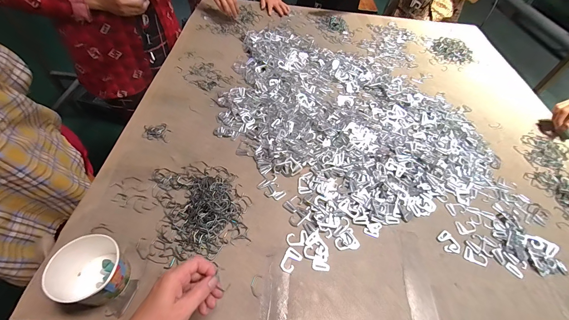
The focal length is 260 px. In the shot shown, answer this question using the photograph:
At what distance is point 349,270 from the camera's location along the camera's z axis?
18.51 inches

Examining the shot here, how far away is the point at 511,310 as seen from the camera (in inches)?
17.86

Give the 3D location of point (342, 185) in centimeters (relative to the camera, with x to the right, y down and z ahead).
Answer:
(12.9, 5.6, 57.9)

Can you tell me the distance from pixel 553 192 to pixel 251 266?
0.715 meters

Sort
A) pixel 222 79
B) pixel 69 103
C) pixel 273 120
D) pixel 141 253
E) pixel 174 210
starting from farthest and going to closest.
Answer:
pixel 69 103, pixel 222 79, pixel 273 120, pixel 174 210, pixel 141 253

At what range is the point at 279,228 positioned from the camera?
0.509 meters

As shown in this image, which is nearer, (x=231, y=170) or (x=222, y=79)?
(x=231, y=170)

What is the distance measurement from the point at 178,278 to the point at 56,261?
21.5 cm

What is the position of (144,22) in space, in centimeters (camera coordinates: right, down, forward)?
(-41.3, -40.7, 77.4)

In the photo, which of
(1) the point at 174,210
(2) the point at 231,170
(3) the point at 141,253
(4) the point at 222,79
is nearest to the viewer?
(3) the point at 141,253

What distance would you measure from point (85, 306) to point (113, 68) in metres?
0.705

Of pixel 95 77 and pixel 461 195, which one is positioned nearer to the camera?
pixel 461 195

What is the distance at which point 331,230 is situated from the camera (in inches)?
20.16

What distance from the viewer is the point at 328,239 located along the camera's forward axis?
50.4 centimetres

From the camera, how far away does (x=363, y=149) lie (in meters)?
0.631

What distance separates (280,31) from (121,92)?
606 millimetres

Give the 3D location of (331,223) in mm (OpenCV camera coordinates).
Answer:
(94, 125, 517)

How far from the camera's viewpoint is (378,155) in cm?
61.7

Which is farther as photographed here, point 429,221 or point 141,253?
point 429,221

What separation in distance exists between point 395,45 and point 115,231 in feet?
3.555

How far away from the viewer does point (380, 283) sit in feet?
1.510

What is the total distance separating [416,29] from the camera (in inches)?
44.73

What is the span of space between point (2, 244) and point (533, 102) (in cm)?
145.3
